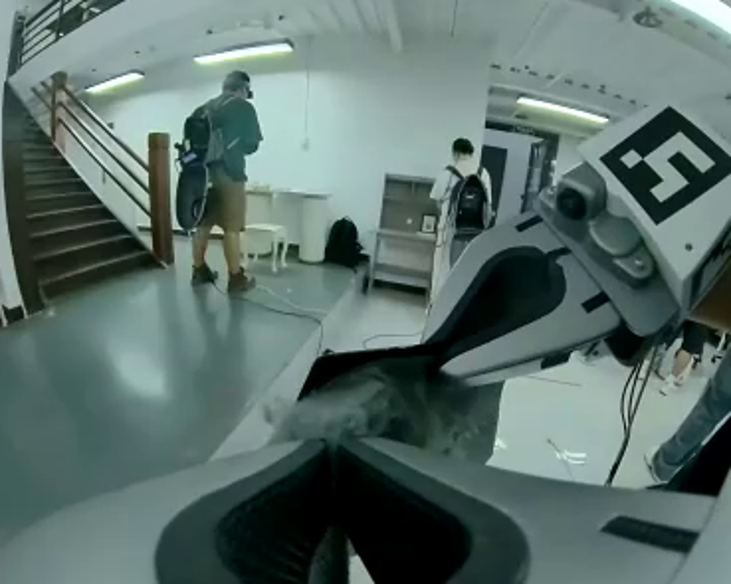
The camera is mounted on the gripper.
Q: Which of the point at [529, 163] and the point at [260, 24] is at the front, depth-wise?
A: point at [260, 24]
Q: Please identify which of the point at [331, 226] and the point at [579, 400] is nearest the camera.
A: point at [579, 400]
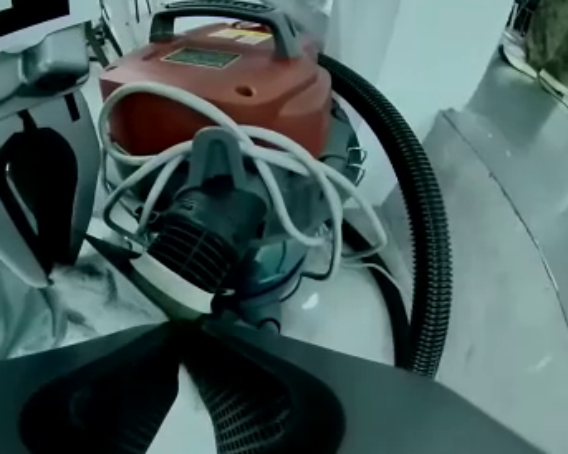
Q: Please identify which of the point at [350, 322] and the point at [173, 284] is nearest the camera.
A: point at [173, 284]
